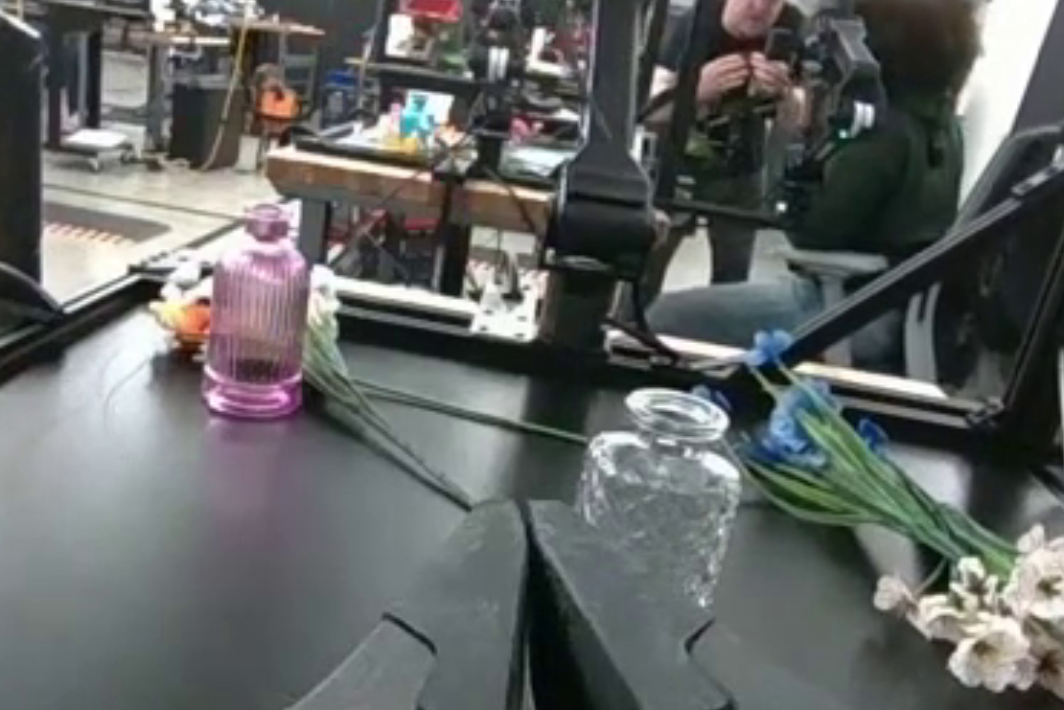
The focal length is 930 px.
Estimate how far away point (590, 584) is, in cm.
8.0
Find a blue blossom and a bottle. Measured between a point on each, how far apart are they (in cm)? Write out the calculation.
Blue blossom: pixel (769, 349), depth ≈ 75.0 cm
Bottle: pixel (263, 277), depth ≈ 57.7 cm
Offset in the image plane ≈ 37.6 cm
Depth offset = 75.0 - 57.7 = 17.3 cm
Straight-line distance = √(offset in the image plane² + depth offset²) = √(37.6² + 17.3²) = 41.4 cm
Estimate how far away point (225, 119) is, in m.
5.330
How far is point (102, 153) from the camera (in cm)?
539.7
